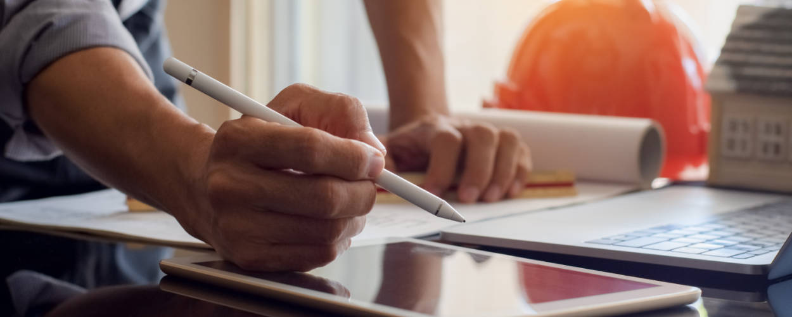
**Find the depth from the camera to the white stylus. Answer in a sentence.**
The white stylus appears at a camera distance of 23 in.

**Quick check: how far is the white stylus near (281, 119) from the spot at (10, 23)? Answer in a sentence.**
A string stretched from the white stylus near (281, 119) to the spot at (10, 23) would measure 12 in.

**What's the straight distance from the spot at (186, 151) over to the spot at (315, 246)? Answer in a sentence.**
From the spot at (186, 151) to the spot at (315, 246) it is 4 in.

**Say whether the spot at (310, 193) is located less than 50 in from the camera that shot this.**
Yep.

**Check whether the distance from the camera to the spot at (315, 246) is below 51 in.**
Yep.

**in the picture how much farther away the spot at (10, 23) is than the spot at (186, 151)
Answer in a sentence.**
The front-to-back separation from the spot at (186, 151) back to the spot at (10, 23) is 6 in.

